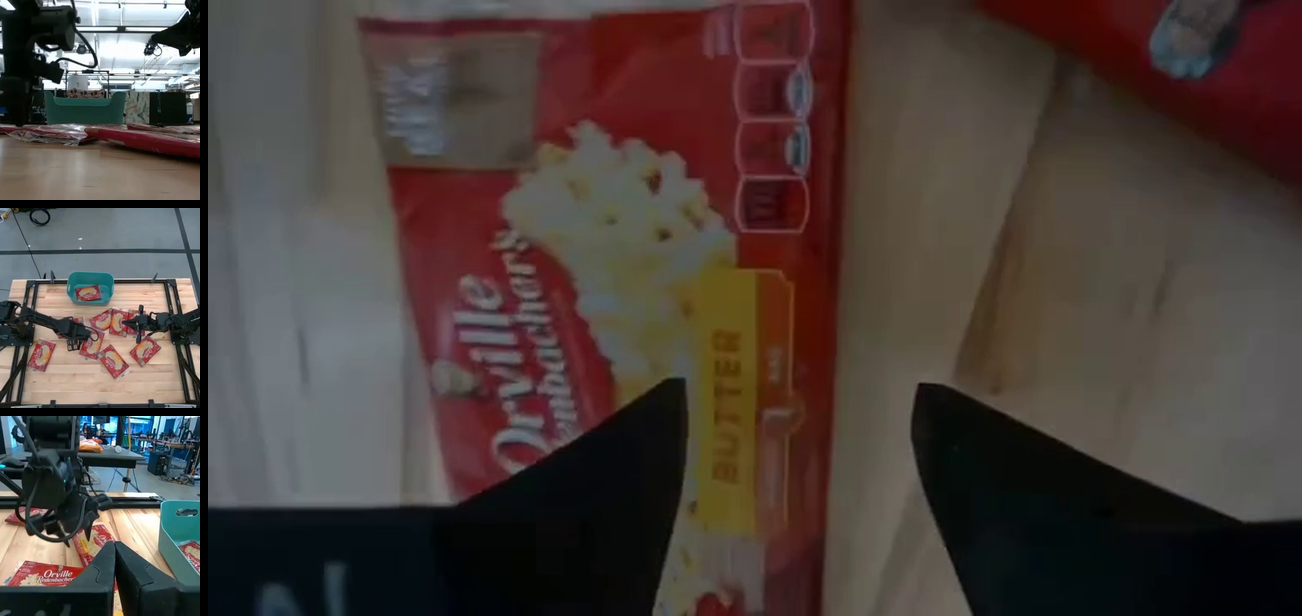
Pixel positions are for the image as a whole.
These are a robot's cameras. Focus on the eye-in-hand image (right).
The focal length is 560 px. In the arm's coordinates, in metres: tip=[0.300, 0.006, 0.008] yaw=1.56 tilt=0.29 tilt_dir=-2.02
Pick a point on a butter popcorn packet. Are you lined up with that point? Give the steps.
Butter popcorn packet: at (617, 272)
Where the gripper would land: (820, 388)
Error right in the image ~ -0.044 m
Error up in the image ~ 0.025 m
Image right, in the arm's axes = (cos(yaw), sin(yaw)) = (cos(1.56), sin(1.56)) = (0.011, 1.000)
Image up, in the arm's axes = (-sin(yaw), cos(yaw)) = (-1.000, 0.011)
Move = error right * image right + error up * image up = -0.044 * (0.011, 1.000) + 0.025 * (-1.000, 0.011) = (-0.025, -0.044) m
New position = tip + move = (0.300, 0.006) + (-0.025, -0.044) = (0.275, -0.038) m
Length of the move = sqrt((-0.025)**2 + (-0.044)**2) = 0.051 m
Lined up (within 0.02 m)? 0.051 >= 0.02, so no
